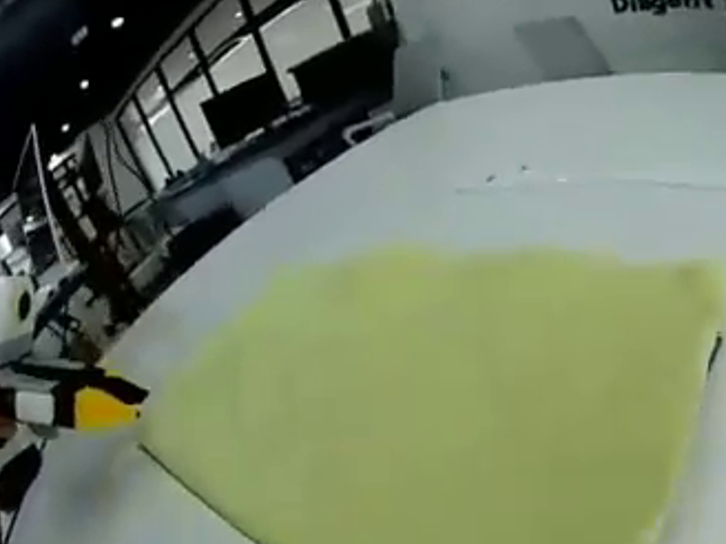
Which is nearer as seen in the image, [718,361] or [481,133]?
[718,361]

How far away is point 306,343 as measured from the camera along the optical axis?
0.315m

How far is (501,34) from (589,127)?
2036 millimetres

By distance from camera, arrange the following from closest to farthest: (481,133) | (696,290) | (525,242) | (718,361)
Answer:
(718,361)
(696,290)
(525,242)
(481,133)

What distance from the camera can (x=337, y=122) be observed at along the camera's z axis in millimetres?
2394

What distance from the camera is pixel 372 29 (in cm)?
243.3

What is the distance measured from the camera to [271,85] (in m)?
2.928

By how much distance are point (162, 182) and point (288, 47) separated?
9.607ft

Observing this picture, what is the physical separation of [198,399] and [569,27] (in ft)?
6.654

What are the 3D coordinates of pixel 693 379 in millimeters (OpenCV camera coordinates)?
(130, 38, 148)

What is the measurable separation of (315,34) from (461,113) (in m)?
3.370

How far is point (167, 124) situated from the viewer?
5407 millimetres

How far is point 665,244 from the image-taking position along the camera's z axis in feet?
0.800

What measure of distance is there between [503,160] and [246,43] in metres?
4.446

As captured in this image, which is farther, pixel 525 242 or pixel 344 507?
pixel 525 242

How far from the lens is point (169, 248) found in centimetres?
264.4

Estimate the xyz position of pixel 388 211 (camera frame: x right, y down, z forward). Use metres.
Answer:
(0.024, -0.064, 0.489)

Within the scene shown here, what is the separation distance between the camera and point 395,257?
371 mm

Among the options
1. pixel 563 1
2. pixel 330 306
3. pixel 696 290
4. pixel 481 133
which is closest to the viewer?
pixel 696 290

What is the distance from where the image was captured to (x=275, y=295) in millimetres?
419

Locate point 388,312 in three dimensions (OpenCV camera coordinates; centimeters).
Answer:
(1.6, 2.6, 29.9)

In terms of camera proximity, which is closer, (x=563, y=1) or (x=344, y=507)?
(x=344, y=507)

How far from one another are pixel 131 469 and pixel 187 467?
8.2 cm
